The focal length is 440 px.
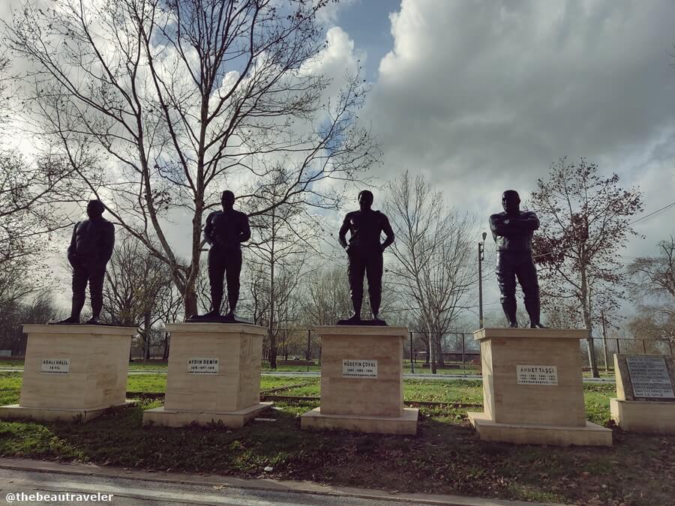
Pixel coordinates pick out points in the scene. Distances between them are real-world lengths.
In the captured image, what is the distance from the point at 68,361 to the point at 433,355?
16354 millimetres

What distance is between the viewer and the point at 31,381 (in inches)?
276

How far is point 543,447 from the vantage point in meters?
5.22

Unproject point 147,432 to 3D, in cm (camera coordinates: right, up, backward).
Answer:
(-255, -240, -586)

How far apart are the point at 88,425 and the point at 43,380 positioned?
1.35 meters

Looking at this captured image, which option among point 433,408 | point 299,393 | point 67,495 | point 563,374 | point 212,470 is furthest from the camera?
point 299,393

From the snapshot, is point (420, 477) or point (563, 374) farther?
point (563, 374)

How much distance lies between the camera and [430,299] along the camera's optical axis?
21.9 metres

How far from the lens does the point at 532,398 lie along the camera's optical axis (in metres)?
5.68

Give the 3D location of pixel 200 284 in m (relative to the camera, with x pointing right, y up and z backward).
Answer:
(-8.21, -1.89, -26.20)

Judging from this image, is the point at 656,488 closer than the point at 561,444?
Yes

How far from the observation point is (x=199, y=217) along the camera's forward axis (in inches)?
461

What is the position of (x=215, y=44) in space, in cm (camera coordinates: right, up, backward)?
(-331, 566, -1185)

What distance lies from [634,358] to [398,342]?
11.7ft

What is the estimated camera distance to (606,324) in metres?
17.9

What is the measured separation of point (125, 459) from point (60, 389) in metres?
2.73

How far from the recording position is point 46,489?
407 cm

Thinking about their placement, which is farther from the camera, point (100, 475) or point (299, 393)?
point (299, 393)

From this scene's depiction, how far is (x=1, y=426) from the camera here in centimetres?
623

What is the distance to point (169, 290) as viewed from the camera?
3978 centimetres

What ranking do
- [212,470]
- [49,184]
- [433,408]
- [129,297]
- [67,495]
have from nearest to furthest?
[67,495] → [212,470] → [433,408] → [49,184] → [129,297]

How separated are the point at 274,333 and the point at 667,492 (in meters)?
25.2

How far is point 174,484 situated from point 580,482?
3992 mm
